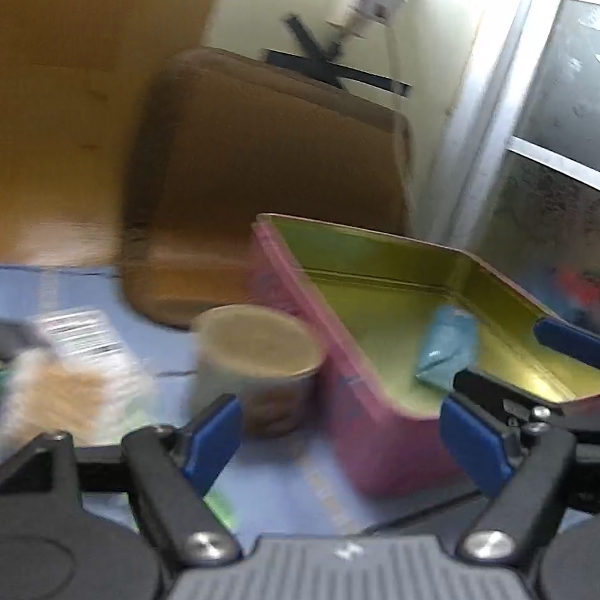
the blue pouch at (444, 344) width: 57 mm.
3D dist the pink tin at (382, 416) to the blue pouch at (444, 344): 194 mm.
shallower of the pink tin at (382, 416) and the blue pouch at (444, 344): The pink tin.
